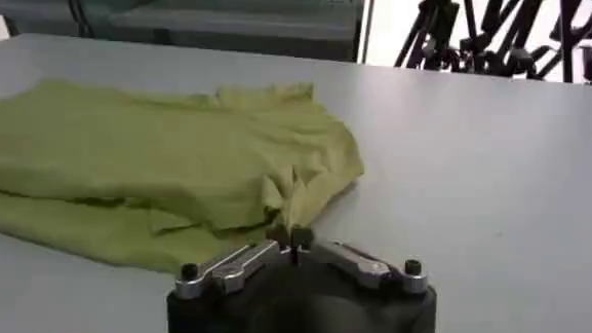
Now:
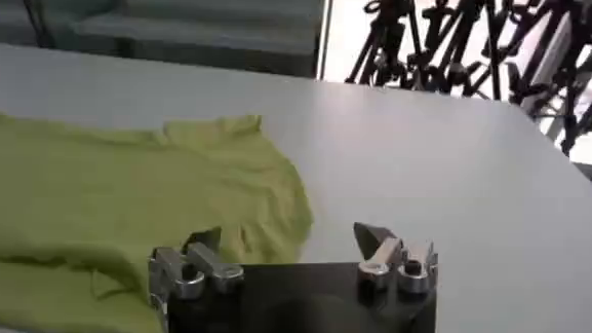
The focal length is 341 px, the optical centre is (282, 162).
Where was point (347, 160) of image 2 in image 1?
[397, 144]
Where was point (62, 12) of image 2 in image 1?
[102, 5]
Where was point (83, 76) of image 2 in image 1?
[115, 61]
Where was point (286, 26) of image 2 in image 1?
[326, 12]
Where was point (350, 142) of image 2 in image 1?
[400, 125]
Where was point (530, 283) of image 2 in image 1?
out of view
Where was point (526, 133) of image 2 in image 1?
out of view
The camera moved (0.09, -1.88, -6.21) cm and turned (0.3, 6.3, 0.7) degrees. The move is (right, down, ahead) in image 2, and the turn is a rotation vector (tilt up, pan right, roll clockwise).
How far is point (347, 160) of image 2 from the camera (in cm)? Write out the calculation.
Match in image 1: (397, 144)
Lens distortion: small
Corrected for the turn = (397, 144) rotated by (-0.3, -6.3, -0.7) degrees = (356, 145)
Shift in y = 145 - 160 = -15 px
Pixels from centre = 145 - 162 = -17 px
Depth = (focal length * move down - pixels from centre * move ahead) / shift = (341 * (-1.88) - (-17) * (-6.21)) / (-15) = (-641.08 - 105.57) / (-15) = -746.65 / (-15) = 49.8 cm
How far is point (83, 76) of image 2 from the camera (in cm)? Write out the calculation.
Match in image 1: (115, 61)
Lens distortion: small
Corrected for the turn = (115, 61) rotated by (-0.3, -6.3, -0.7) degrees = (65, 59)
Shift in x = 65 - 83 = -18 px
Pixels from centre = 65 - 282 = -217 px
Depth = (focal length * move right - pixels from centre * move ahead) / shift = (341 * 0.09 - (-217) * (-6.21)) / (-18) = (30.69 - 1347.57) / (-18) = -1316.88 / (-18) = 73.2 cm
